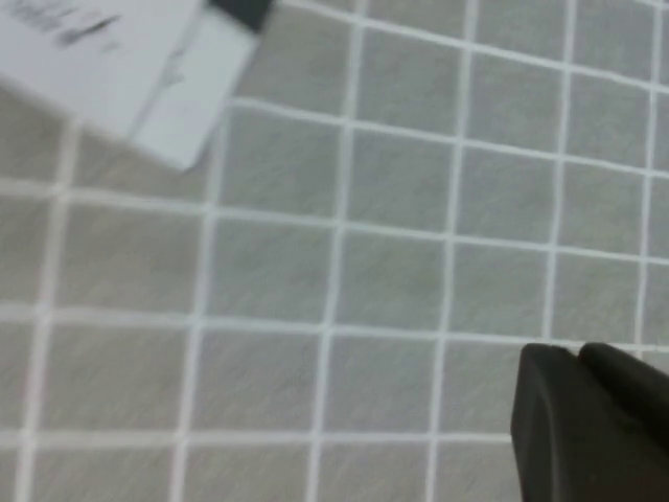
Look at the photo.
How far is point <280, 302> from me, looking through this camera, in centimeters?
24.4 cm

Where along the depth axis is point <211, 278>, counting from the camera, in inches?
9.3 in

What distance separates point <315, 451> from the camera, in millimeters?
247 mm

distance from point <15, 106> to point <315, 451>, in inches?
6.4 in

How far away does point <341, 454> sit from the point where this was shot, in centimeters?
25.0 cm

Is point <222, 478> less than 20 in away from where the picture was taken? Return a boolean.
true

